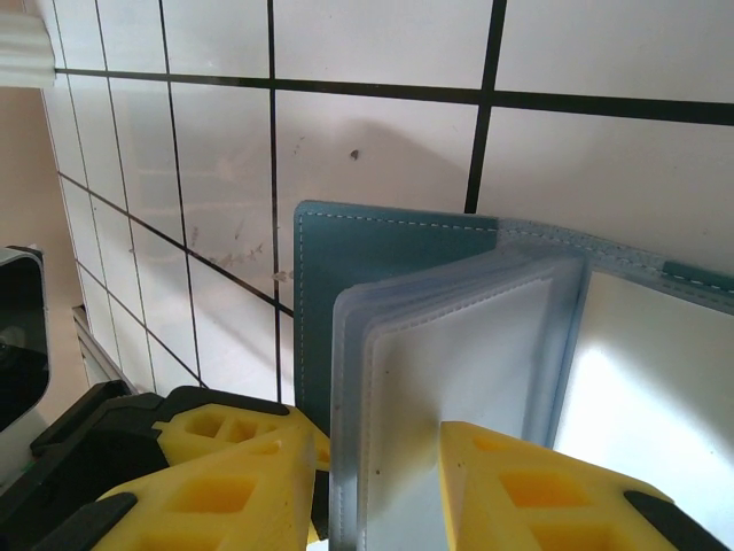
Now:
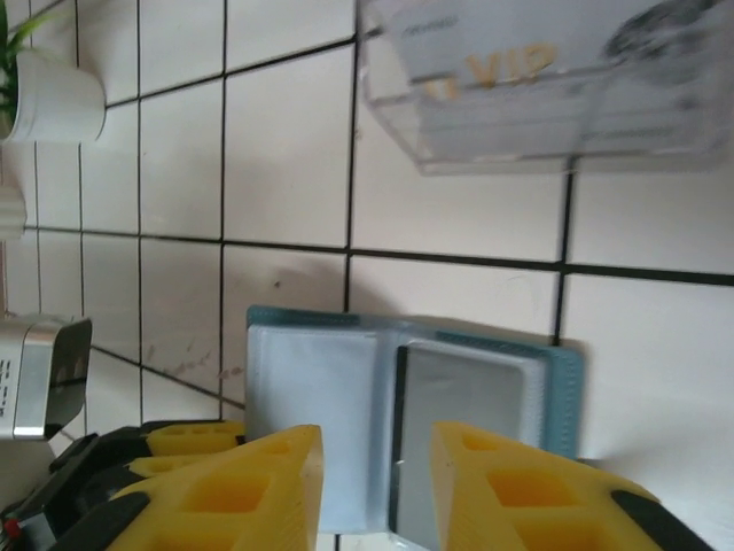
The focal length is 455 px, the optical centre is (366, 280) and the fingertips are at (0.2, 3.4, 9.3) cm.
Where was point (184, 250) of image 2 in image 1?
[224, 100]
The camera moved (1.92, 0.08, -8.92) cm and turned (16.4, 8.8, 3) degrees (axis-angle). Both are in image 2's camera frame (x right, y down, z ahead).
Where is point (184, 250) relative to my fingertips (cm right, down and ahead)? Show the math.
In image 1: (224, 100)
Lens distortion: small
Corrected for the turn = (224, 100) rotated by (-16.4, -8.8, -3) degrees = (149, 242)
Disparity in x = 149 - 184 = -35 px
Pixels from centre = 149 - 366 = -217 px
Depth = (focal length · move right - pixels from centre · move ahead) / disparity = (455 · 1.92 - (-217) · (-8.92)) / (-35) = (873.6 - 1935.64) / (-35) = -1062.04 / (-35) = 30.3 cm
Right of the camera ≈ -12.3 cm
Down from the camera ≈ -2.0 cm
From the fingertips = (right, down, depth) - fingertips = (-12.3, -2.0, 30.3) - (0.2, 3.4, 9.3) = (-12.5, -5.4, 21.0) cm
Is that point where the fingertips would close? no
